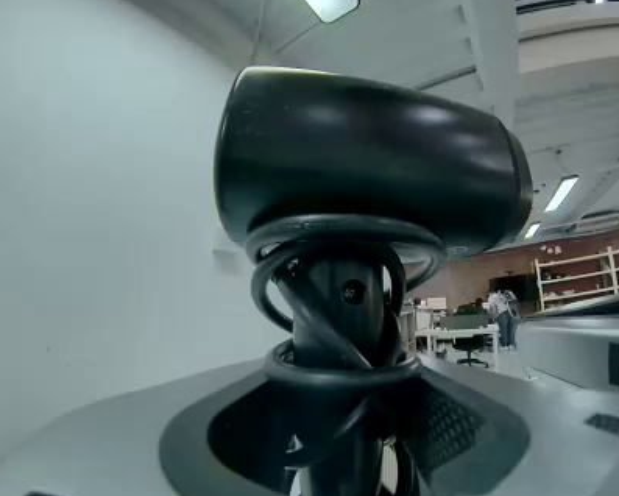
Input: The point near (370, 162) from the surface at (169, 63), distance in inches?
Output: 43.4 inches.
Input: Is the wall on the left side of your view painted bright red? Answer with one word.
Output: No
Input: I need to know: is the surface at (449, 284) over 100 inches from the camera? (Y/N)
Output: Y.
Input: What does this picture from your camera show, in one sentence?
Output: It shows a close view of a black cylindrical device on a stand wrapped with black cable, with a workspace in the background.
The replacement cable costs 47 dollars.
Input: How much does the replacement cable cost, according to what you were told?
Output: 47 dollars
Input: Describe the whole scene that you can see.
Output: A dark, rounded cylindrical device sits on a black post with a black cable coiled around it, filling the middle of the view. A plain pale wall is on the left. In the background on the right are a white desk, an office chair, a person, white shelving and ceiling lights.
